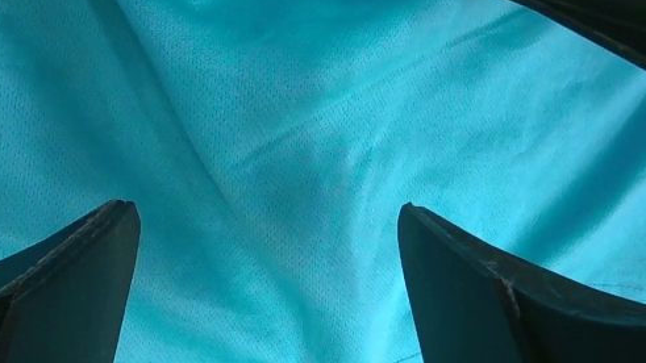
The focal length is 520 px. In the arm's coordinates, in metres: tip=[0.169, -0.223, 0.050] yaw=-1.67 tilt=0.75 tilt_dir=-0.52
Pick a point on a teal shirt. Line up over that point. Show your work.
Teal shirt: at (223, 33)
Where the gripper would land: (237, 193)
Offset right in the picture ≈ -0.005 m
Offset up in the picture ≈ 0.053 m
Picture right, in the arm's axes = (cos(yaw), sin(yaw)) = (cos(-1.67), sin(-1.67)) = (-0.099, -0.995)
Picture up, in the arm's axes = (-sin(yaw), cos(yaw)) = (0.995, -0.099)
Move = offset right × picture right + offset up × picture up = -0.005 × (-0.099, -0.995) + 0.053 × (0.995, -0.099) = (0.053, 0.000) m
New position = tip + move = (0.169, -0.223) + (0.053, 0.000) = (0.222, -0.223) m
Length of the move = √(0.053² + 0.000²) = 0.053 m
Lined up already (within 0.02 m)? 0.053 ≥ 0.02, so no
